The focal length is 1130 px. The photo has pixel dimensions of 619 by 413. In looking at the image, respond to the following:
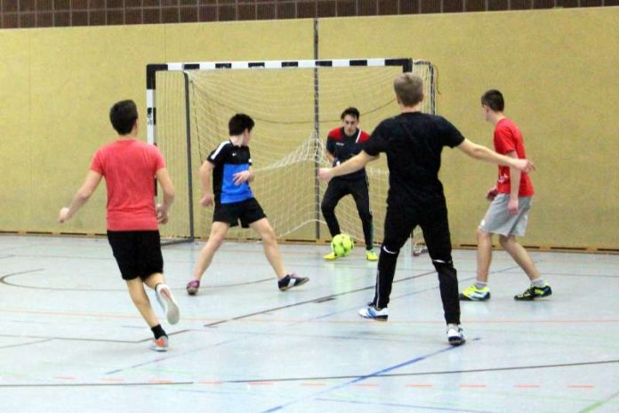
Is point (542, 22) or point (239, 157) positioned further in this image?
point (542, 22)

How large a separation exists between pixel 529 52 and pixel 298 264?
16.1 ft

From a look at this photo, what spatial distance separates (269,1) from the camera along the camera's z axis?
18672 mm

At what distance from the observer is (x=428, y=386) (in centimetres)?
747

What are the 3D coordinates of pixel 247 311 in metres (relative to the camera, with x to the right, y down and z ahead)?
(-0.60, 1.02, 11.05)

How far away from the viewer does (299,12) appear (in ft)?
60.5

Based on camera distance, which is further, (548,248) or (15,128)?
(15,128)

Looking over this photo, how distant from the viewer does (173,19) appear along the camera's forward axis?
63.4ft

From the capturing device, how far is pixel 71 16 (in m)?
20.1

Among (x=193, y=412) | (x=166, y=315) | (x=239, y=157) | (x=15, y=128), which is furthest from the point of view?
(x=15, y=128)

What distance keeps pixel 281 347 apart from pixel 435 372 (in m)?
1.53

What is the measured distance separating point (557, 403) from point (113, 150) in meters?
3.96

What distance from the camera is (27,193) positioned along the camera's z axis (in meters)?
20.2

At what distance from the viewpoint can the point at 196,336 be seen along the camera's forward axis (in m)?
9.56

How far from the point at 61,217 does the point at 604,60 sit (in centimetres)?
1021

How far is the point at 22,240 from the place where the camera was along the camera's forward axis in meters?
19.1

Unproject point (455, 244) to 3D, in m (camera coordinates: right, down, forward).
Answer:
(2.28, 0.59, 17.62)

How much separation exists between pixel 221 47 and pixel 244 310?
8602 millimetres

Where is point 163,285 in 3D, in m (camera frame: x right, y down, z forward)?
(-1.14, 0.61, 8.84)

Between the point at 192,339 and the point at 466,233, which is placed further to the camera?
the point at 466,233

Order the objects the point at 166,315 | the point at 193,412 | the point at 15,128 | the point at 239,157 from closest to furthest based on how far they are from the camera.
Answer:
the point at 193,412, the point at 166,315, the point at 239,157, the point at 15,128

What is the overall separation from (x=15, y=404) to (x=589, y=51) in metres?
11.8

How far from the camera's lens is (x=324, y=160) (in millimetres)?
18094
